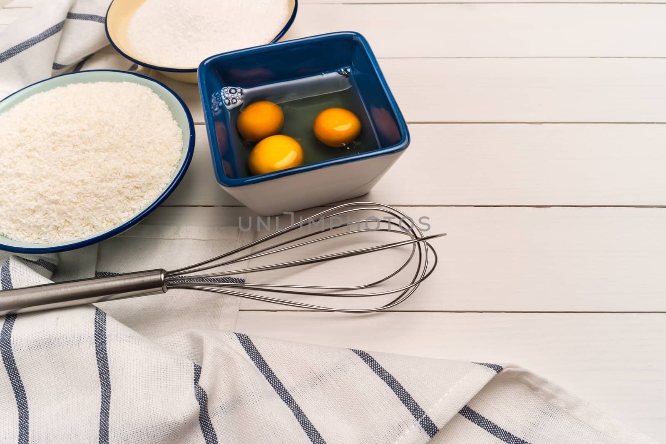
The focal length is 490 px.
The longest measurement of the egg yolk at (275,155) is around 39 millimeters.
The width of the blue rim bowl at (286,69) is 139 millimeters.
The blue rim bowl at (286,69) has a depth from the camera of 396 millimeters.
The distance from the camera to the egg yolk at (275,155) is 341 millimeters.
